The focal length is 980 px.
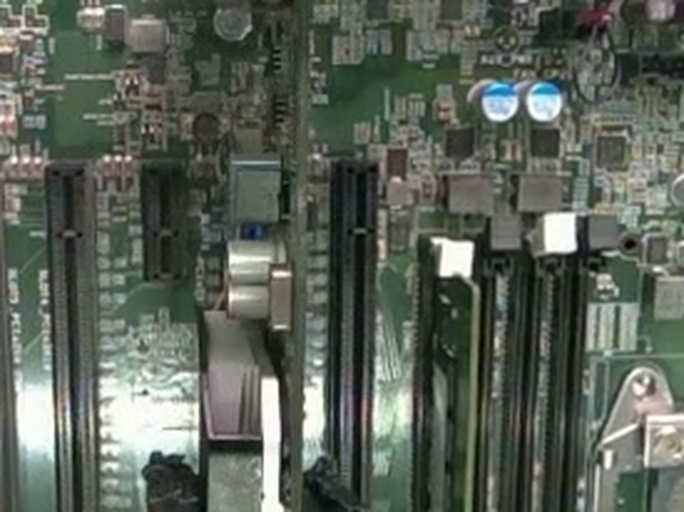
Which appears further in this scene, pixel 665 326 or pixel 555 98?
pixel 665 326

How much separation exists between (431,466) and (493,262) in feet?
0.166

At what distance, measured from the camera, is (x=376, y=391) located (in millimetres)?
227

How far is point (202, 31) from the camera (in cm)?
20.7

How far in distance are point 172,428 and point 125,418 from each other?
0.011 m

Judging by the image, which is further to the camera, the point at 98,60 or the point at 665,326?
the point at 665,326

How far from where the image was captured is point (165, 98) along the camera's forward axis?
0.208 metres

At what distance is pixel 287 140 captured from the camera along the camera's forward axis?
21.2 centimetres

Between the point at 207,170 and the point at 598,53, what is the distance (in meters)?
0.088

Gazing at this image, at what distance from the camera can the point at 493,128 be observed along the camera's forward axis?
220mm

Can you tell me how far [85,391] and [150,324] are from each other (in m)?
0.021

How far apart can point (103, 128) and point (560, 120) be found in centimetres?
10.0

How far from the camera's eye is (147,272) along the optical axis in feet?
0.694

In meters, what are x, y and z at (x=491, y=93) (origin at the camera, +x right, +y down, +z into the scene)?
(0.031, -0.035, 0.214)

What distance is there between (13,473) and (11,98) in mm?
85

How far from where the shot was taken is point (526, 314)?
8.97 inches

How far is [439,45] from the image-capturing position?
215mm

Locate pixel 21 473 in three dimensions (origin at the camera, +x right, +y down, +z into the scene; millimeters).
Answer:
(-73, 50, 218)

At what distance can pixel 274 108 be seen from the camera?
8.35 inches

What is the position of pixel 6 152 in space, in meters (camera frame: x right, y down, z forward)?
(-0.073, -0.022, 0.205)
